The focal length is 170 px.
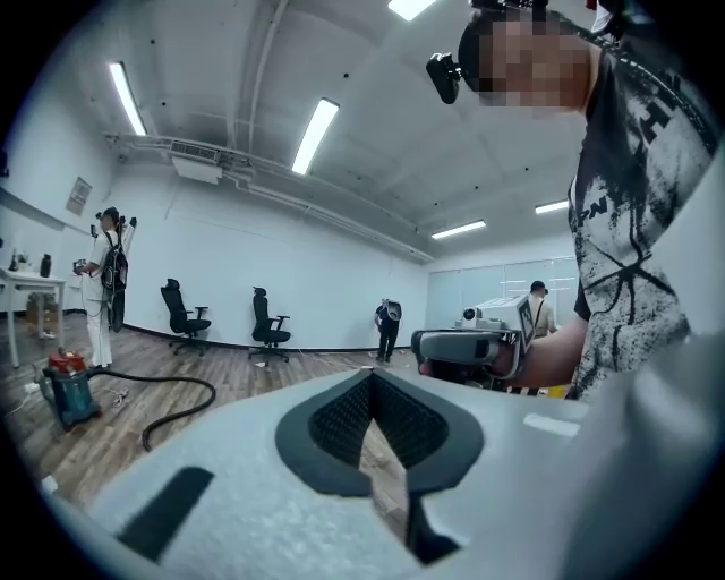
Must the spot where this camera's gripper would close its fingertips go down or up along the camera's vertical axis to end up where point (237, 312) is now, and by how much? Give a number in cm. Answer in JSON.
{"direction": "down", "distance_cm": 39.9}

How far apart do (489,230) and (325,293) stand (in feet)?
14.150

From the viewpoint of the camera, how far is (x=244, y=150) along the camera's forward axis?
2.101 meters

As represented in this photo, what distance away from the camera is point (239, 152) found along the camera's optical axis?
68.67 inches

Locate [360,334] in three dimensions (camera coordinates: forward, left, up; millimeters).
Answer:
(4051, 187, -1155)

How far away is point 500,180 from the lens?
257.5cm

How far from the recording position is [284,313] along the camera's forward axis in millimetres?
3110

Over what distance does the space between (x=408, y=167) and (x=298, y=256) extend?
9.203ft

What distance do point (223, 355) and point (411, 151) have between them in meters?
4.660

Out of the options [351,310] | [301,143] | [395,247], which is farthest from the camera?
[395,247]

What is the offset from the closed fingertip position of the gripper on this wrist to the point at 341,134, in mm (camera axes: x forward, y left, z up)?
(2160, 455, 2584)

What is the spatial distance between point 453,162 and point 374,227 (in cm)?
220.0

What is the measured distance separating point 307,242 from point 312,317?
1562 millimetres

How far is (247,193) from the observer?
2.721 meters

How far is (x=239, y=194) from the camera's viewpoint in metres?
2.633

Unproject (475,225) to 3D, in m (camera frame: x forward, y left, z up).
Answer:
(2.924, -2.065, 1.185)

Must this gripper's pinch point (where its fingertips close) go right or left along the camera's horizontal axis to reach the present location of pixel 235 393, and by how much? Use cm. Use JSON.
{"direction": "left", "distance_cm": 140.7}

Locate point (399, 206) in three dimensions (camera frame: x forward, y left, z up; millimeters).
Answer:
(4205, -799, 2094)

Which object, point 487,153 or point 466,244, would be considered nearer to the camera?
point 487,153

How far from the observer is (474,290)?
3.922 meters

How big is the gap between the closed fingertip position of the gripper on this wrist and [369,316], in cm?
415.2

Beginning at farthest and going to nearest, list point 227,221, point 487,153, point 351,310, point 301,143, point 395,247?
1. point 395,247
2. point 351,310
3. point 227,221
4. point 487,153
5. point 301,143

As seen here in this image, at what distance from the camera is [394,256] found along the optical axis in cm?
477.6

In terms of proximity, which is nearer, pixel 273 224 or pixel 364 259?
pixel 273 224

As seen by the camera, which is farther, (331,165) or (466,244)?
(466,244)

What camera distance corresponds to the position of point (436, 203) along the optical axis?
12.524ft

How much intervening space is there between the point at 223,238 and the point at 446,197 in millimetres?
4704
